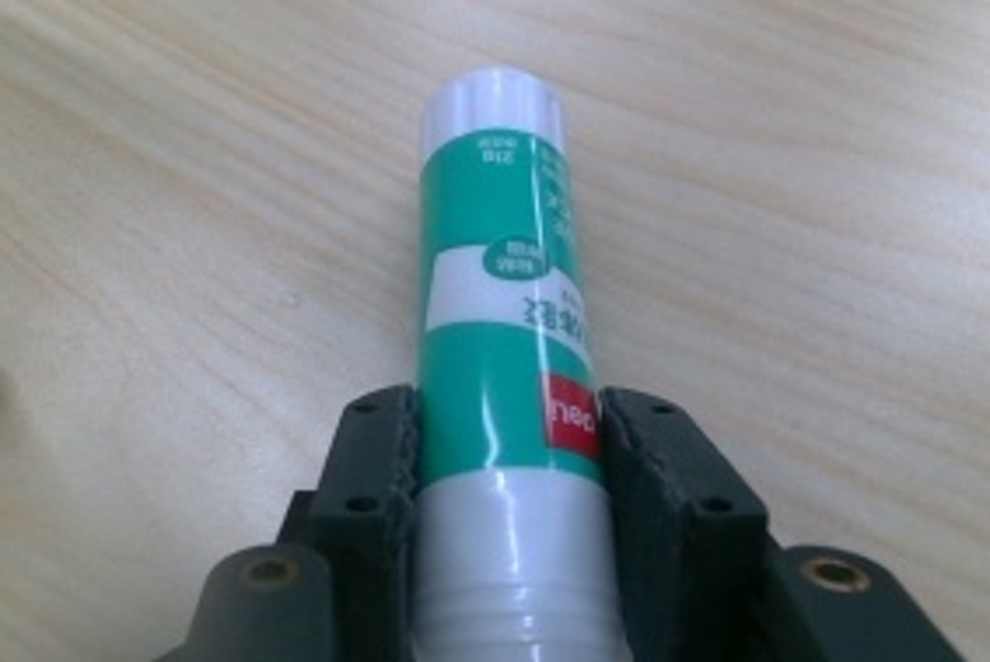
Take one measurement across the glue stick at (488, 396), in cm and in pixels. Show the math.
True size ≈ 2.1 cm
Opposite edges: (423, 403), (593, 387)
Apparent size = √((593 - 423)² + (403 - 387)²) = 171 px
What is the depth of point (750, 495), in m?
0.07
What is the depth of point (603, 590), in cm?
8.3
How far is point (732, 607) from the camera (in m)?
0.07
